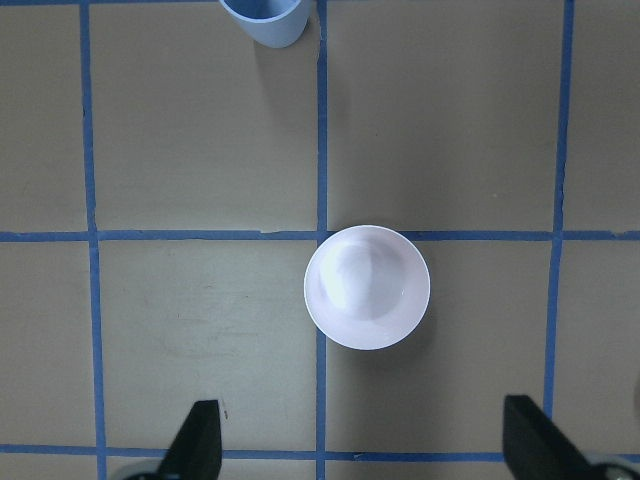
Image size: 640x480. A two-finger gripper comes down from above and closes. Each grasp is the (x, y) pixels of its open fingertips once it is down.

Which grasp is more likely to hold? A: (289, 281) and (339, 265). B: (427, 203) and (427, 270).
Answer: A

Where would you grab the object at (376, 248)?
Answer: [[370, 204], [370, 270]]

